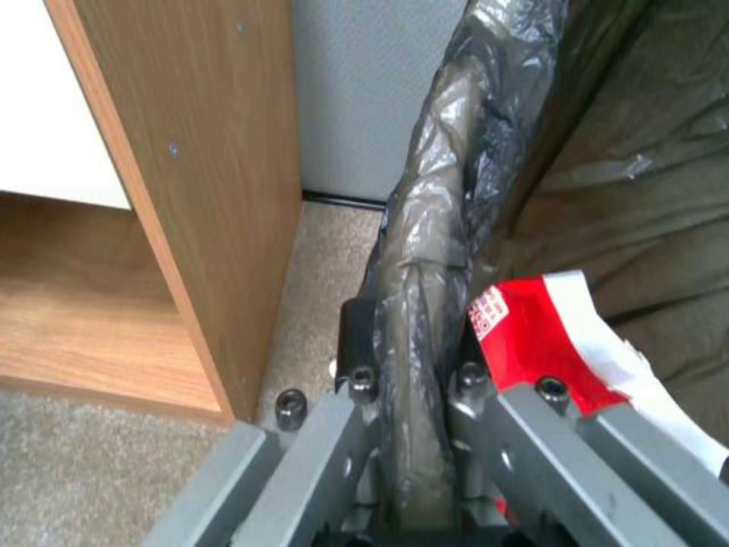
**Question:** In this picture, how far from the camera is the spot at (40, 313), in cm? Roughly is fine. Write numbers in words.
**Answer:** forty-one centimetres

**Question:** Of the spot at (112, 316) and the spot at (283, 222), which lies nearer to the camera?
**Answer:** the spot at (112, 316)

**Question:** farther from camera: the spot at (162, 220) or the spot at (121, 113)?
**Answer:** the spot at (162, 220)

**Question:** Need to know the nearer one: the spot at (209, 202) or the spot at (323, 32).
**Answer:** the spot at (209, 202)

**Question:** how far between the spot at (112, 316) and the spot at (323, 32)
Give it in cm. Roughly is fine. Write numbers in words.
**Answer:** thirty-five centimetres

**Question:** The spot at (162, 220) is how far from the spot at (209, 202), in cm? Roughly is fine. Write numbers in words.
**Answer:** six centimetres

